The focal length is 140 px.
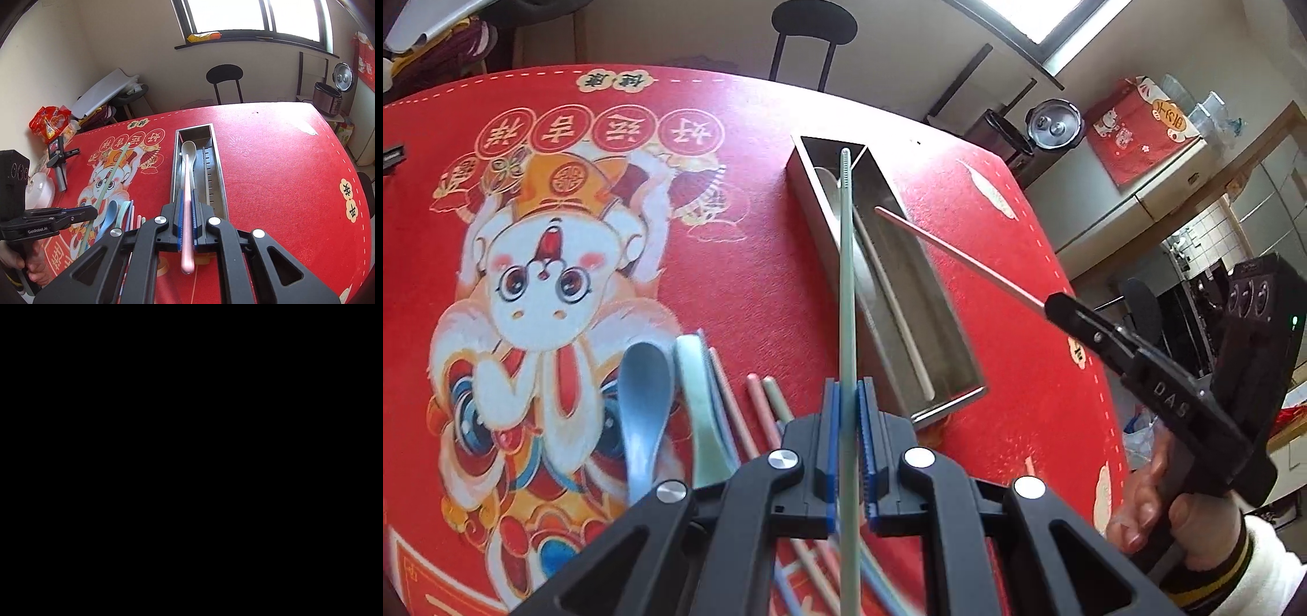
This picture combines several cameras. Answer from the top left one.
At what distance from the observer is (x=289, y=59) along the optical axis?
0.758 metres

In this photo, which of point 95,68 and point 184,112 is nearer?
point 184,112

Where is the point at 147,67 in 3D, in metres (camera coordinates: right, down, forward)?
(-0.330, -0.752, 1.028)

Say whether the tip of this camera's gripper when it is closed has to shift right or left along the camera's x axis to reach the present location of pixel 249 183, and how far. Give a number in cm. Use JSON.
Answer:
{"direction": "right", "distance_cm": 12.7}

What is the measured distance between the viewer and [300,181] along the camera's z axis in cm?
23.3

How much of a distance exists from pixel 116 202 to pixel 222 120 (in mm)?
378

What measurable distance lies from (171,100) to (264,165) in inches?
44.42

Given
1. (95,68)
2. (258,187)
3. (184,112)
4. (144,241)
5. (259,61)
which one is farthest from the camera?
(95,68)

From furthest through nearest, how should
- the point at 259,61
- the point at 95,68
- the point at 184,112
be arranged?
the point at 95,68, the point at 259,61, the point at 184,112

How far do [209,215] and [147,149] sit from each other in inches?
14.38

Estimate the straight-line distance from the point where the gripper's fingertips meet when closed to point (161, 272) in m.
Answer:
0.187

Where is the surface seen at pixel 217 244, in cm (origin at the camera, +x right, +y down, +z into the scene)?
(1.7, 4.9, 6.7)

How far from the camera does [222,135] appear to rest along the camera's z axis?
1.258 ft

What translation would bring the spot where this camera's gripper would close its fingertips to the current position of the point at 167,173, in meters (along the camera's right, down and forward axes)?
(-0.047, 0.006, 0.214)

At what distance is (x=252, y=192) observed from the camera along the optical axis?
10.10 inches

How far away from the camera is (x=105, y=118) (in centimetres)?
82.8

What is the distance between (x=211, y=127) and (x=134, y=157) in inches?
9.30

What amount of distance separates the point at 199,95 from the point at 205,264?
1218 millimetres

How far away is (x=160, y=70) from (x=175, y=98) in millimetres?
293

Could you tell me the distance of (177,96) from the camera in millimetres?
1212

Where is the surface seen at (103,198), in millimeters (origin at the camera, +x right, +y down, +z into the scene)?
(-227, 116, 337)

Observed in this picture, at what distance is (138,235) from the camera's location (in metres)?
0.066

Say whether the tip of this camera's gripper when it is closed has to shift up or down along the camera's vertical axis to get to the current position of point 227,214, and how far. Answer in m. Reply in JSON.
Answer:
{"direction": "down", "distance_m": 0.055}

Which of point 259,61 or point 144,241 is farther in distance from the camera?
point 259,61

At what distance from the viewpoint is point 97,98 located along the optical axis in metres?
0.868

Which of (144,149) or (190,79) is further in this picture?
(190,79)

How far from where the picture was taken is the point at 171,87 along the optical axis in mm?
1152
